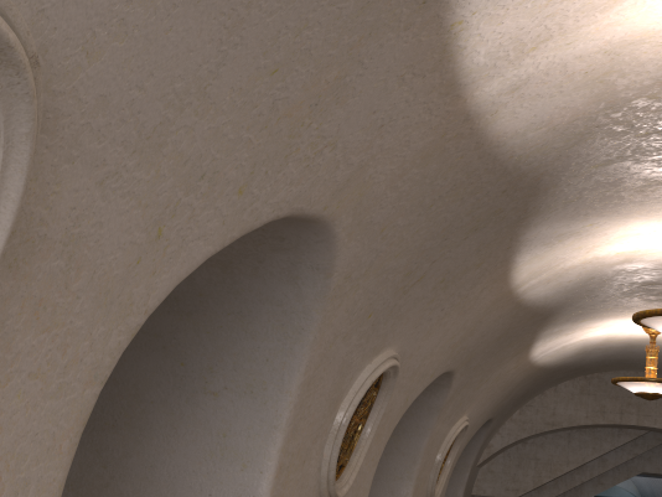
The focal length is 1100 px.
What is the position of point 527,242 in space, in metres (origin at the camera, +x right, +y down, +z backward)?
(1.52, -0.05, -8.43)

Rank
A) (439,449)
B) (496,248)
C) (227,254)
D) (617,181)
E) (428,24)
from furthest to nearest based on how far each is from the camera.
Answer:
1. (439,449)
2. (496,248)
3. (617,181)
4. (227,254)
5. (428,24)

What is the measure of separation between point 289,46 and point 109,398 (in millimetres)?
3529

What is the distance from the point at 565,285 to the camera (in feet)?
34.9

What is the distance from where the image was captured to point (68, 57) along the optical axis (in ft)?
9.81

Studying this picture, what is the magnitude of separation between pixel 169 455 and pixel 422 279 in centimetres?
206

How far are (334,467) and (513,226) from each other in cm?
214

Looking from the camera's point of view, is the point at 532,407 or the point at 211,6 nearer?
the point at 211,6

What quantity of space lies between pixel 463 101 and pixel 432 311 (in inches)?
133

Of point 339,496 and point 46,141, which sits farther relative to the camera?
point 339,496

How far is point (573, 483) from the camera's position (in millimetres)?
19725

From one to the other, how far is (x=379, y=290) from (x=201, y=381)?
1.22m

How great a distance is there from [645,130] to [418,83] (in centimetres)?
238

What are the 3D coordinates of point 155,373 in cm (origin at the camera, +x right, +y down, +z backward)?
(-104, 75, -668)

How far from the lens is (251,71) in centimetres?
381

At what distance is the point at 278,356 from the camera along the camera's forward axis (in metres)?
6.42

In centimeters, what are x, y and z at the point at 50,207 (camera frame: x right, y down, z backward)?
(-81, -12, -329)

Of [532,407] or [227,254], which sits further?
[532,407]

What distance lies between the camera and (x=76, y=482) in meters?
6.80

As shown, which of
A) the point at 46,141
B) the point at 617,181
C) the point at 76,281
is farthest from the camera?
the point at 617,181

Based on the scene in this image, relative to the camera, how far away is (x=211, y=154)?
157 inches

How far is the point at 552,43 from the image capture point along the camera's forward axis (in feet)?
16.7

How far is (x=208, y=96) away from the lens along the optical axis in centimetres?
370
